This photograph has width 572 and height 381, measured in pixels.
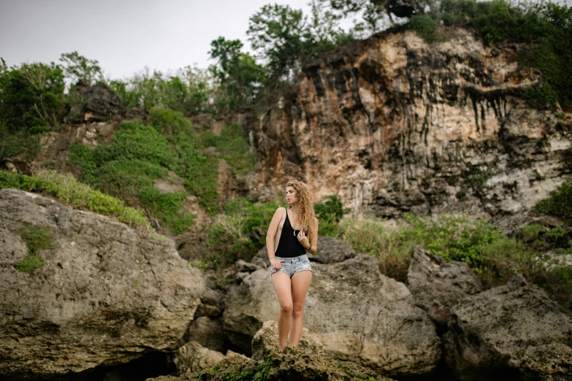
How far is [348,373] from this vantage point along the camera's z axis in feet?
11.4

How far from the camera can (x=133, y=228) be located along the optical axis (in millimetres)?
8516

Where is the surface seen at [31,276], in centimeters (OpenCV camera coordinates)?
(-405, 137, 646)

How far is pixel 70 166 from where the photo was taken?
17.1 metres

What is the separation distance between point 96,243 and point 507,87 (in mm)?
16487

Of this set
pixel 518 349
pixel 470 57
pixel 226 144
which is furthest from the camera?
pixel 226 144

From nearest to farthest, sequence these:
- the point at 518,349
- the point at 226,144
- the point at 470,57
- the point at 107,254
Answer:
the point at 518,349 → the point at 107,254 → the point at 470,57 → the point at 226,144

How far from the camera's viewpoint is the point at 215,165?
19984 mm

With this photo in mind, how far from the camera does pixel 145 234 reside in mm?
8555

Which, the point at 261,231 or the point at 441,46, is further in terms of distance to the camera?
the point at 441,46

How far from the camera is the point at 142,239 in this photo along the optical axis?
824 cm

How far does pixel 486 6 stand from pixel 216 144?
14.6m

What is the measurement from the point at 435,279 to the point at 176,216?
35.7 feet

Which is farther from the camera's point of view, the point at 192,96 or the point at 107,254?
the point at 192,96

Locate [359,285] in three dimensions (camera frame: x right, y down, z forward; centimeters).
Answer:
(147, 190, 814)

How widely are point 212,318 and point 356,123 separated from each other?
1266 centimetres

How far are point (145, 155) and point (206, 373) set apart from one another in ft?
51.3

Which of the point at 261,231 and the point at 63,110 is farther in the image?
the point at 63,110

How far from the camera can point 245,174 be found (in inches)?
785

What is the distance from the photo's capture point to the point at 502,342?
6.10 metres

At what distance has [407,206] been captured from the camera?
16250mm

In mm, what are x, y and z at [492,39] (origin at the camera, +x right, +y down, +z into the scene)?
(9085, -6652, 17859)

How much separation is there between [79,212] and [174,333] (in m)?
2.98
